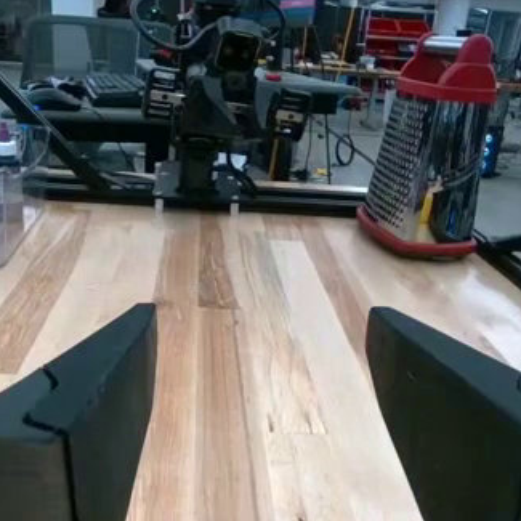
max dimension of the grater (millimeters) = 254
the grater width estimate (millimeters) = 118
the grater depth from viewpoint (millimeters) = 606
